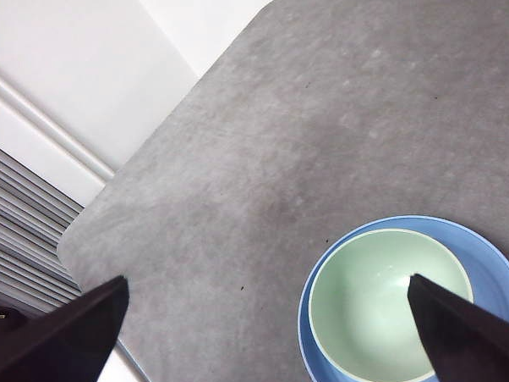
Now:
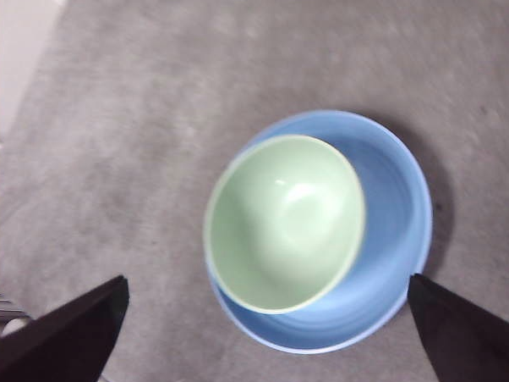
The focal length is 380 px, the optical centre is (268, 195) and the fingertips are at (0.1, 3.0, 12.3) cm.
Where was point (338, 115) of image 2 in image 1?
[447, 224]
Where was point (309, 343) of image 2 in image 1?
out of view
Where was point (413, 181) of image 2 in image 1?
out of view
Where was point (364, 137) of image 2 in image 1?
[472, 251]
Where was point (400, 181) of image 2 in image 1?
[501, 300]
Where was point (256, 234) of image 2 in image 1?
[350, 306]
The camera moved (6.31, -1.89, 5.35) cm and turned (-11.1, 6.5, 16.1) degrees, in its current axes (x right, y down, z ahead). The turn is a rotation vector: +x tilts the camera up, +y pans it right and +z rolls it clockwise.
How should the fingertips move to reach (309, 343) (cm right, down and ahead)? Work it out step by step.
In image 1: out of view, so can't triangulate
Depth ≈ 29.4 cm
Right of the camera = (x - centre x) · depth / focal length = (309 - 268) · 29.4 / 380 = 3.2 cm
Down from the camera = (y - centre y) · depth / focal length = (343 - 195) · 29.4 / 380 = 11.5 cm
From the fingertips = (right, down, depth) - fingertips = (3.2, 11.5, 29.4) - (0.1, 3.0, 12.3) = (3.1, 8.5, 17.1) cm
Is that point where the fingertips would close? no
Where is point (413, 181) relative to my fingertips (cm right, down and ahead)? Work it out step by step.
In image 1: out of view, so can't triangulate
Depth ≈ 28.4 cm
Right of the camera = (x - centre x) · depth / focal length = (413 - 268) · 28.4 / 380 = 10.8 cm
Down from the camera = (y - centre y) · depth / focal length = (181 - 195) · 28.4 / 380 = -1.0 cm
From the fingertips = (right, down, depth) - fingertips = (10.8, -1.0, 28.4) - (0.1, 3.0, 12.3) = (10.7, -4.0, 16.1) cm
Is that point where the fingertips would close? no
